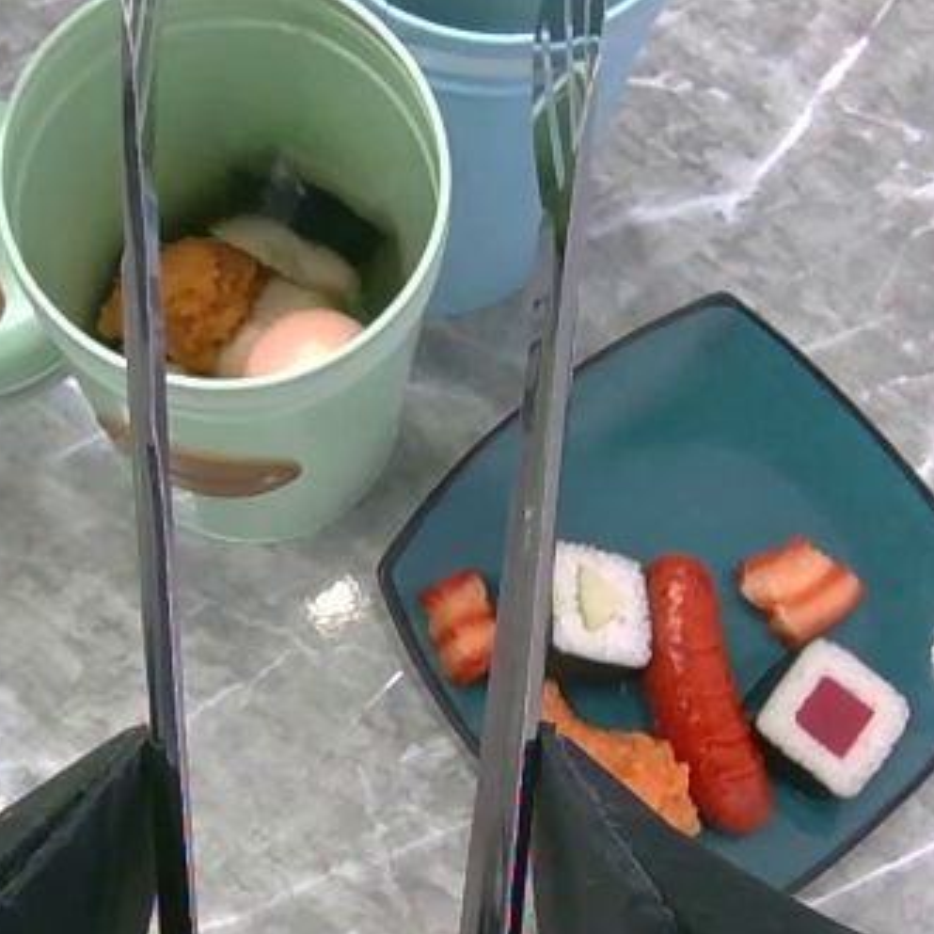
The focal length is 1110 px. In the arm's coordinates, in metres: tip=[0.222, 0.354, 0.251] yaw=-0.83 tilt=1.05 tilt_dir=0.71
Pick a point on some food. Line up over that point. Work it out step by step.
Food: at (689, 687)
Going straight down, the gripper lands at: (336, 787)
Error right in the image ≈ 0.115 m
Error up in the image ≈ 0.032 m
Image right, in the arm's axes = (cos(yaw), sin(yaw)) = (cos(-0.83), sin(-0.83)) = (0.675, -0.738)
Image up, in the arm's axes = (-sin(yaw), cos(yaw)) = (0.738, 0.675)
Move = error right · image right + error up · image up = 0.115 · (0.675, -0.738) + 0.032 · (0.738, 0.675) = (0.101, -0.063) m
Goal = tip + move = (0.222, 0.354) + (0.101, -0.063) = (0.323, 0.291) m
Length of the move = √(0.101² + (-0.063)²) = 0.119 m
Lined up before moving (within 0.02 m)? 0.119 ≥ 0.02, so no
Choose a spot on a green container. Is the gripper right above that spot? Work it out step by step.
Green container: at (277, 66)
Going straight down, the gripper lands at: (336, 787)
Error right in the image ≈ -0.018 m
Error up in the image ≈ 0.185 m
Image right, in the arm's axes = (cos(yaw), sin(yaw)) = (cos(-0.83), sin(-0.83)) = (0.675, -0.738)
Image up, in the arm's axes = (-sin(yaw), cos(yaw)) = (0.738, 0.675)
Move = error right · image right + error up · image up = -0.018 · (0.675, -0.738) + 0.185 · (0.738, 0.675) = (0.124, 0.138) m
Goal = tip + move = (0.222, 0.354) + (0.124, 0.138) = (0.346, 0.492) m
Length of the move = √(0.124² + 0.138²) = 0.186 m
Lined up (within 0.02 m)? 0.186 ≥ 0.02, so no
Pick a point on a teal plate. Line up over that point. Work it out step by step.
Teal plate: at (715, 447)
Going straight down, the gripper lands at: (336, 787)
Error right in the image ≈ 0.134 m
Error up in the image ≈ 0.120 m
Image right, in the arm's axes = (cos(yaw), sin(yaw)) = (cos(-0.83), sin(-0.83)) = (0.675, -0.738)
Image up, in the arm's axes = (-sin(yaw), cos(yaw)) = (0.738, 0.675)
Move = error right · image right + error up · image up = 0.134 · (0.675, -0.738) + 0.120 · (0.738, 0.675) = (0.179, -0.018) m
Goal = tip + move = (0.222, 0.354) + (0.179, -0.018) = (0.401, 0.336) m
Length of the move = √(0.179² + (-0.018)²) = 0.180 m
Lined up before moving (within 0.02 m)? 0.180 ≥ 0.02, so no
